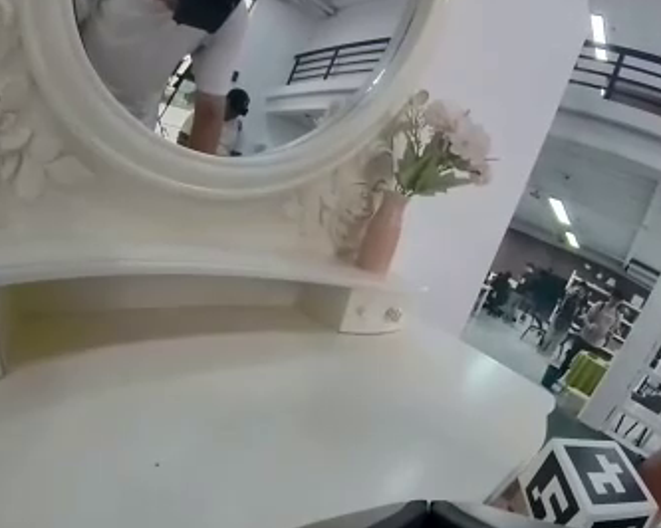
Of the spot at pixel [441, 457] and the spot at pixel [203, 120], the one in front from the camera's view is the spot at pixel [441, 457].
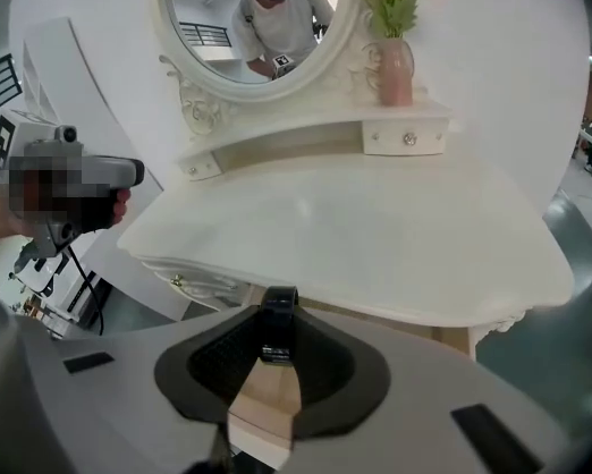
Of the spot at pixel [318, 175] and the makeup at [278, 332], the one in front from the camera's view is the makeup at [278, 332].
